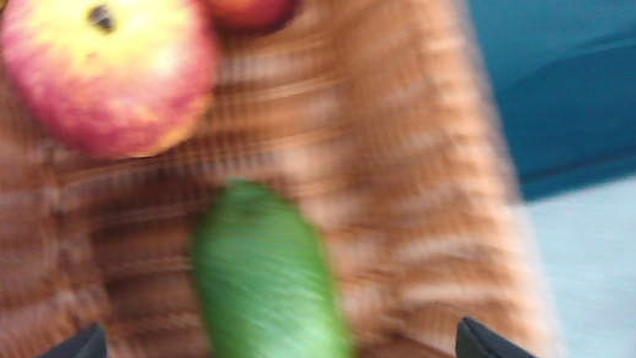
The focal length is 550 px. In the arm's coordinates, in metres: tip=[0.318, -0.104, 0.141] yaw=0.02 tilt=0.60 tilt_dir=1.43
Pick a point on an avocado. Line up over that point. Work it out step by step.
Avocado: at (271, 300)
Going straight down, the gripper lands at: (267, 335)
Error right in the picture ≈ 0.001 m
Error up in the picture ≈ 0.011 m
Picture right, in the arm's axes = (cos(yaw), sin(yaw)) = (cos(0.02), sin(0.02)) = (1.000, 0.020)
Picture up, in the arm's axes = (-sin(yaw), cos(yaw)) = (-0.020, 1.000)
Move = error right * picture right + error up * picture up = 0.001 * (1.000, 0.020) + 0.011 * (-0.020, 1.000) = (0.001, 0.011) m
Target = tip + move = (0.318, -0.104) + (0.001, 0.011) = (0.319, -0.093) m
Distance to move = sqrt(0.001^2 + 0.011^2) = 0.011 m
Lined up already (within 0.02 m)? 0.011 < 0.02, so yes
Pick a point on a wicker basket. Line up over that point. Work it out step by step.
Wicker basket: at (397, 154)
Going straight down, the gripper lands at: (267, 335)
Error right in the picture ≈ 0.055 m
Error up in the picture ≈ 0.073 m
Picture right, in the arm's axes = (cos(yaw), sin(yaw)) = (cos(0.02), sin(0.02)) = (1.000, 0.020)
Picture up, in the arm's axes = (-sin(yaw), cos(yaw)) = (-0.020, 1.000)
Move = error right * picture right + error up * picture up = 0.055 * (1.000, 0.020) + 0.073 * (-0.020, 1.000) = (0.054, 0.074) m
Target = tip + move = (0.318, -0.104) + (0.054, 0.074) = (0.372, -0.030) m
Distance to move = sqrt(0.054^2 + 0.074^2) = 0.092 m
Lined up already (within 0.02 m)? 0.092 >= 0.02, so no
